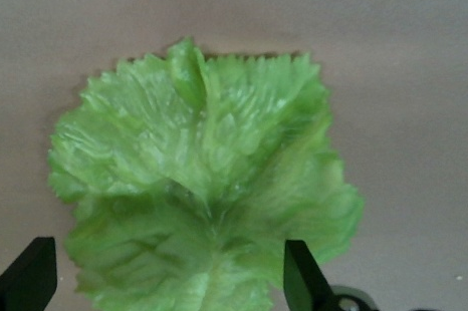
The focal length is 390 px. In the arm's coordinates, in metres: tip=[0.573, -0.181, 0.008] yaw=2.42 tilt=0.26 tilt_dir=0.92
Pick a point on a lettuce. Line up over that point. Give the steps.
Lettuce: pixel (193, 161)
Where the gripper would land: (173, 248)
Gap right in the image: about 0.008 m
Gap up in the image: about 0.042 m
Image right, in the arm's axes = (cos(yaw), sin(yaw)) = (cos(2.42), sin(2.42)) = (-0.751, 0.661)
Image up, in the arm's axes = (-sin(yaw), cos(yaw)) = (-0.661, -0.751)
Move = gap right * image right + gap up * image up = 0.008 * (-0.751, 0.661) + 0.042 * (-0.661, -0.751) = (-0.034, -0.026) m
Target = tip + move = (0.573, -0.181) + (-0.034, -0.026) = (0.539, -0.207) m
Distance to move = sqrt((-0.034)^2 + (-0.026)^2) = 0.043 m
Lined up before the move (within 0.02 m)? 0.043 >= 0.02, so no
